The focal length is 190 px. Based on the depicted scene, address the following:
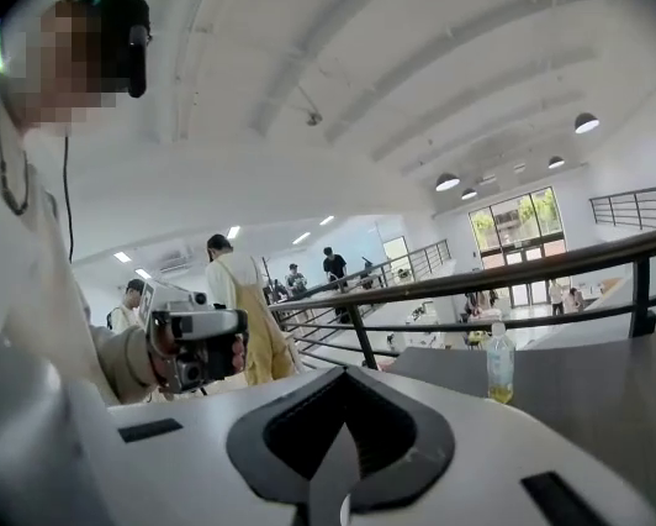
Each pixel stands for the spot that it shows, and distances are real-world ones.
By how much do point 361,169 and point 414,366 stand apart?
4.23m

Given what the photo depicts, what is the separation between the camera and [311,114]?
185.6 cm

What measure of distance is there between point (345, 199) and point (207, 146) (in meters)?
2.45

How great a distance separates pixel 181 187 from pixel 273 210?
1230 millimetres

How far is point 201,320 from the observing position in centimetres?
17.9

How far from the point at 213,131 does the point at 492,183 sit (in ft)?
22.99

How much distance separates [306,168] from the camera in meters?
3.10

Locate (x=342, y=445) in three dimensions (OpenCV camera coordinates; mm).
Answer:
(26, 474, 359)

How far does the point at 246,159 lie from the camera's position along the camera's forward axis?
8.152ft

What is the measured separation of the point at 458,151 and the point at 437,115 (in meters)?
1.49

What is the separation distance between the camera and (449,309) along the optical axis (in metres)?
5.27

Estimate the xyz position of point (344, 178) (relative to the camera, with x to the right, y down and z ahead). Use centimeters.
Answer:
(31.4, -171.1, 361.4)

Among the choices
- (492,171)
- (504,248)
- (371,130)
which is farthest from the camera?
(504,248)

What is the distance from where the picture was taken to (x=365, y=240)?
17.349 ft

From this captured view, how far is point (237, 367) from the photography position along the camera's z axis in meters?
0.20

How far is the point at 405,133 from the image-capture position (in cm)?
350.9

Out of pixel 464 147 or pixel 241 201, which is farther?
pixel 464 147

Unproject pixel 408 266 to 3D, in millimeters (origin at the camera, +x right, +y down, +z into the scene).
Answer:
(2281, 65, 4977)

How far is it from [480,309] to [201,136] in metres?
8.30

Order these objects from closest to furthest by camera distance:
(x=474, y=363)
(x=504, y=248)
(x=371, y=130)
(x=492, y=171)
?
(x=474, y=363) → (x=371, y=130) → (x=492, y=171) → (x=504, y=248)

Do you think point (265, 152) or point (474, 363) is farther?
point (265, 152)

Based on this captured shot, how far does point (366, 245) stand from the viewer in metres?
5.25

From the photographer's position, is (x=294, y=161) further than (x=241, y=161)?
Yes
